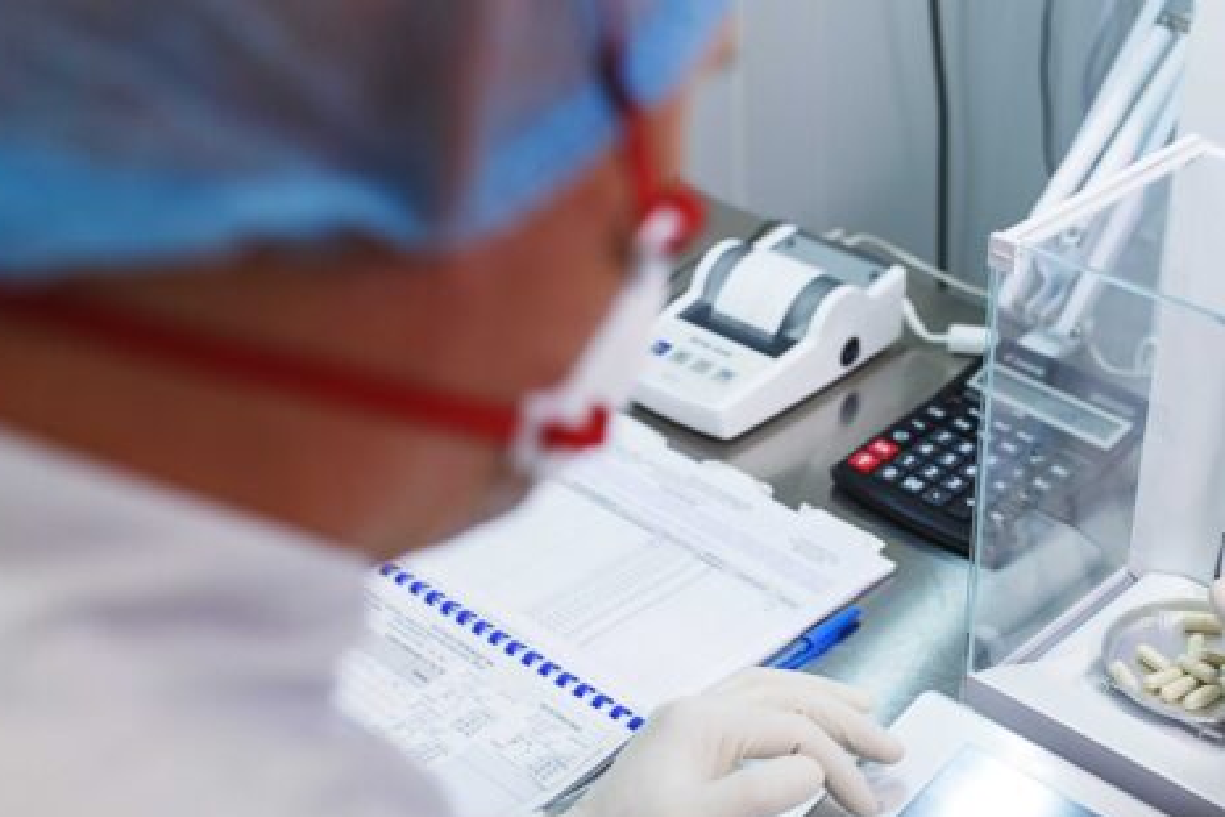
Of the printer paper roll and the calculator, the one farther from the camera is the printer paper roll.
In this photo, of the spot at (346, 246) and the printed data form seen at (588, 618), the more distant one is the printed data form seen at (588, 618).
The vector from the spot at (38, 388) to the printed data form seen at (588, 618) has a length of 0.61 m.
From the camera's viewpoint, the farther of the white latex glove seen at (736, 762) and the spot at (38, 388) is the white latex glove seen at (736, 762).
